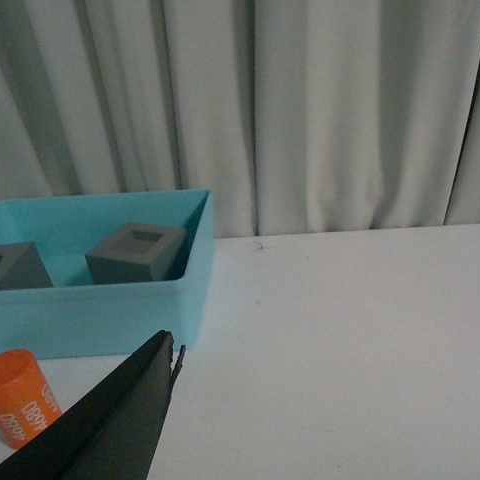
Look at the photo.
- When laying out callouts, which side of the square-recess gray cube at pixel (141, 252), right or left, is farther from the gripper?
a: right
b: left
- b
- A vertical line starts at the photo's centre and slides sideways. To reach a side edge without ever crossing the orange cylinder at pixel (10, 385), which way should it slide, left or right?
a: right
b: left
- a
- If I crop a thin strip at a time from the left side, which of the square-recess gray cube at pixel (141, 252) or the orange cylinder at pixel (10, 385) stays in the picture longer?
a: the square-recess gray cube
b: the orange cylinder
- a
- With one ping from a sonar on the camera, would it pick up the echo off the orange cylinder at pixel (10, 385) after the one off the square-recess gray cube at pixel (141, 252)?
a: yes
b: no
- b
